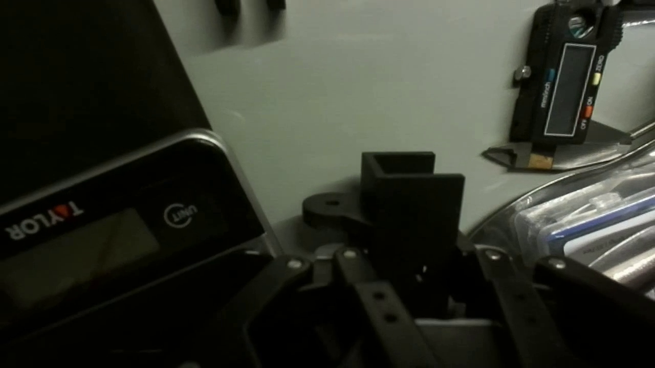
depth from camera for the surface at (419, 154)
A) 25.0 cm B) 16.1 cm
B) 16.1 cm
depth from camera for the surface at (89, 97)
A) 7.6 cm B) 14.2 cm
B) 14.2 cm
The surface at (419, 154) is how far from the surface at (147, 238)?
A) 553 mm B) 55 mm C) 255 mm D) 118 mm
D) 118 mm
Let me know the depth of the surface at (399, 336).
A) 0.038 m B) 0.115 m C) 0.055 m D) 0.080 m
D) 0.080 m
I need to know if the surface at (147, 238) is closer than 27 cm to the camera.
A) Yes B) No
A) Yes
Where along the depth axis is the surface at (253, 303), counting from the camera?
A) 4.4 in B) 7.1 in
A) 4.4 in
